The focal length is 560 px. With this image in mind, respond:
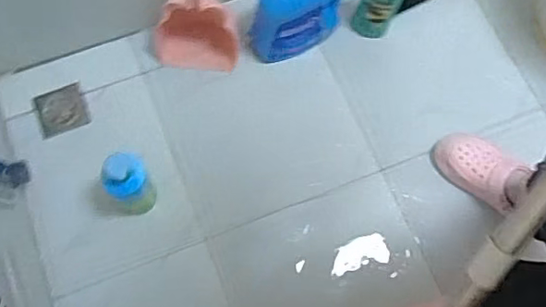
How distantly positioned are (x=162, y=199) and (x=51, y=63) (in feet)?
1.368

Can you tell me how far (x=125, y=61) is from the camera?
1290 millimetres

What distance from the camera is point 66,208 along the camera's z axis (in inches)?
45.62

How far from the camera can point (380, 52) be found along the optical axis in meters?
1.347

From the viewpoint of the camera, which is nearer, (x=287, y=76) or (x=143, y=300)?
(x=143, y=300)

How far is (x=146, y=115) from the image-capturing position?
1.271m

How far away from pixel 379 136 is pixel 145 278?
59.5 centimetres

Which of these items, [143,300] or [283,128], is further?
[283,128]

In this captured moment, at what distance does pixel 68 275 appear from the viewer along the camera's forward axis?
112.1cm

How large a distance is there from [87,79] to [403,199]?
0.765m

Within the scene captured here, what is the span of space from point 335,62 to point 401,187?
0.322m

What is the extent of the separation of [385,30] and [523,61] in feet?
1.127

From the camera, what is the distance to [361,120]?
50.28 inches

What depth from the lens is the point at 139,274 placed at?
3.827 ft

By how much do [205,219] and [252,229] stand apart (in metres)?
0.104

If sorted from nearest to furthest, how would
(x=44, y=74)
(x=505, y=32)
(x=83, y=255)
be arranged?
(x=83, y=255), (x=44, y=74), (x=505, y=32)

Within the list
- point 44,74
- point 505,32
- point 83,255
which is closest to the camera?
point 83,255

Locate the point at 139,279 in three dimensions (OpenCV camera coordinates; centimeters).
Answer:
(-27.9, 26.1, 116.6)

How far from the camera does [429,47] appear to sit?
1373 mm

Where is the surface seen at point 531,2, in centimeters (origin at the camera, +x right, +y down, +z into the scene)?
(64.7, -37.9, 141.8)

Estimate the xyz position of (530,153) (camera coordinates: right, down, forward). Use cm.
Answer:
(57.1, -0.2, 127.4)

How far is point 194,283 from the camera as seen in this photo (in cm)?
119.4

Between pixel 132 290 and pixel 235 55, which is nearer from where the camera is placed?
pixel 132 290
